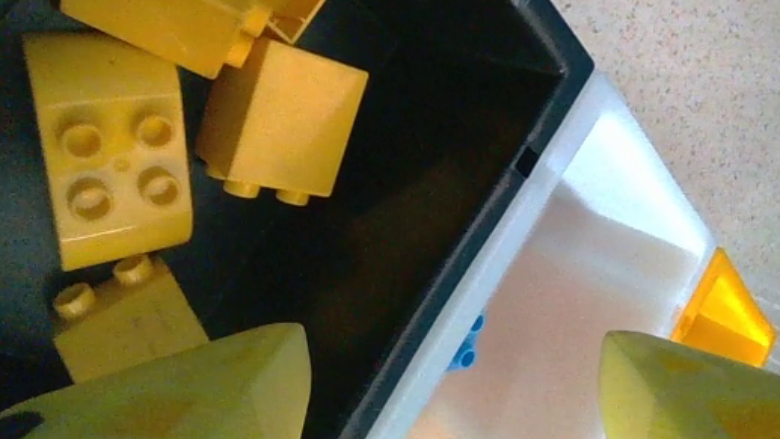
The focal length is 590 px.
Prompt: Is the yellow lego near <104, 97> rightward of where the gripper currently is?
Response: Nope

Prompt: Lateral offset direction of the yellow brick near <279, 116> relative to the TCP: left or right?
Response: Left

Prompt: How far sideways must you move the gripper to be aligned with the black container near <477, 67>?
Response: 0.7 centimetres right

Prompt: fingertips to the black container, forward component along the approach axis only?
Response: 10.0 centimetres

Prompt: Give the along-axis distance from the fingertip plane to the yellow lego near <104, 97>.
Response: 6.1 centimetres

Prompt: Vertically, in the tool's frame, how far is it from the tool tip's line to the black container?
Response: 1.3 centimetres up

Prompt: Is the gripper going to be short of the yellow brick near <279, 116> even after moving 20 centimetres in the direction it points?
Response: Nope

